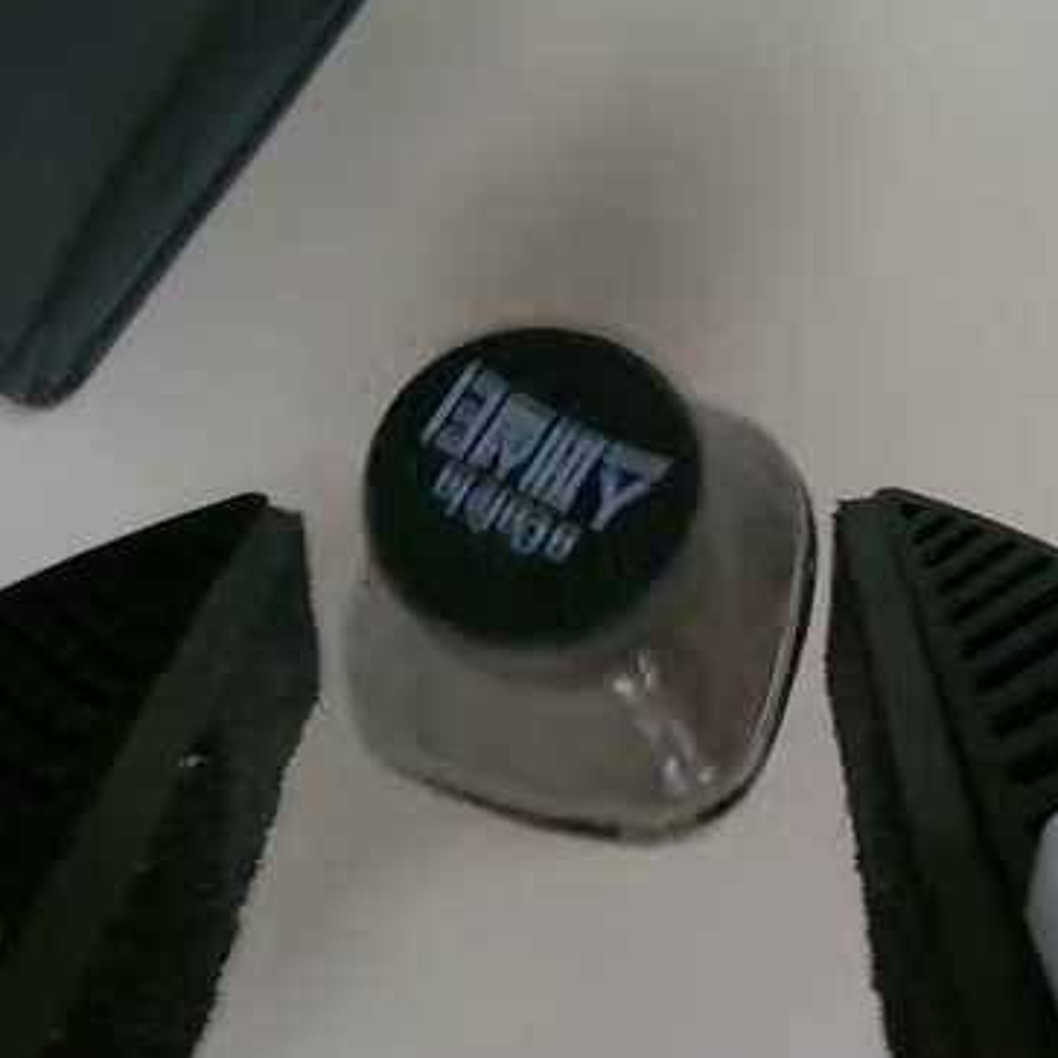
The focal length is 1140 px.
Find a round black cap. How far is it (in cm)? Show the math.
Location: (537, 461)
Opposite edges: (365, 488), (698, 488)
Size in the image = 698 − 365 = 333 px
Physical size ≈ 3.6 cm
Distance from the camera = focal length × physical size / size in the image = 1140 × 3.6 / 333 = 12.3 cm
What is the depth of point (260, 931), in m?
0.259
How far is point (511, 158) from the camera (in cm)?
33.4
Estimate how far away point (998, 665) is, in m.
0.093
